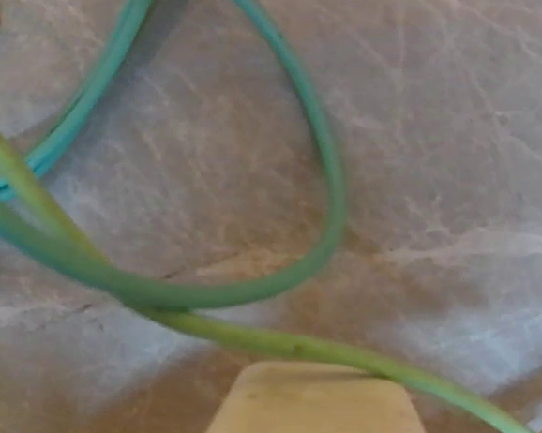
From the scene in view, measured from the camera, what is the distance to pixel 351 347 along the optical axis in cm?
13.5

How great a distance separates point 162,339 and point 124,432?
26 millimetres

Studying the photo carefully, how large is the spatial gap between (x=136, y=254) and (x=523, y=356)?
9.1 cm

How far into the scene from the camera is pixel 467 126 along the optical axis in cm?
13.1

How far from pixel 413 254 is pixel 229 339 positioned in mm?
44

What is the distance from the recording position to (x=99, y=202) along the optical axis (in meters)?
0.141

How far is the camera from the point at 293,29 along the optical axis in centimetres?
13.4

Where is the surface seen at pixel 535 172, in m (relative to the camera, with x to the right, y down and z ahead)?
(0.058, -0.010, 0.130)

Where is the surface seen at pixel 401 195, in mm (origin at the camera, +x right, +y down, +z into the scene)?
(28, -5, 133)

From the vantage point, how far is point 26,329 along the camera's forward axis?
0.473 ft

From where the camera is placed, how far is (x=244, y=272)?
13.8 cm

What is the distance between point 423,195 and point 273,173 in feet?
0.107

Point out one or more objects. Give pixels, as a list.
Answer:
- green cable (284, 340)

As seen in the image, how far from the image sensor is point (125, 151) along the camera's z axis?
0.457 feet

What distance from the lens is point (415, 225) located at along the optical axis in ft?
0.437
